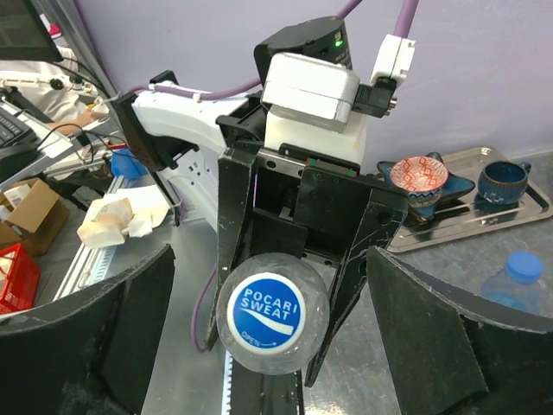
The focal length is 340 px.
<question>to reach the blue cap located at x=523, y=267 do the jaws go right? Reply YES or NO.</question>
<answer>YES.</answer>
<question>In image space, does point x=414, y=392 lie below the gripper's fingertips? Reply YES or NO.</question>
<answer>YES.</answer>
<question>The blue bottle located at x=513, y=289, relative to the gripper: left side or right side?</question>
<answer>Right, judging by the image.</answer>
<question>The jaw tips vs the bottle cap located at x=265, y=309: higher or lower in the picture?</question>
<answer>In the picture, the jaw tips appear higher than the bottle cap located at x=265, y=309.</answer>
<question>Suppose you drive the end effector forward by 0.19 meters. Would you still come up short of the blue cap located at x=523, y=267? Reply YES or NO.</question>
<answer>NO.</answer>
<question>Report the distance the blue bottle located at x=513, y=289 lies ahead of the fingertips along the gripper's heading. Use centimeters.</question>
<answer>Close to 9.6 centimeters.</answer>
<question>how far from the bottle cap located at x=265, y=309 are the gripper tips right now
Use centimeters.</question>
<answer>3.1 centimeters.</answer>
